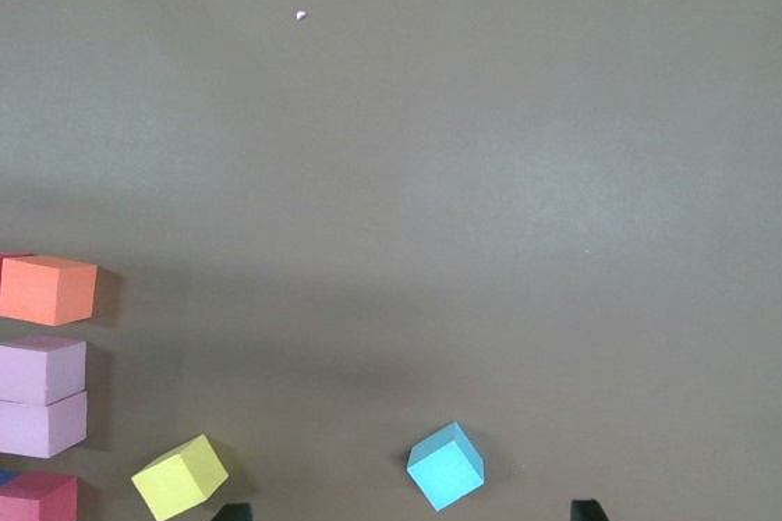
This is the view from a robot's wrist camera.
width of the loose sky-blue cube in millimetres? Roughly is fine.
74
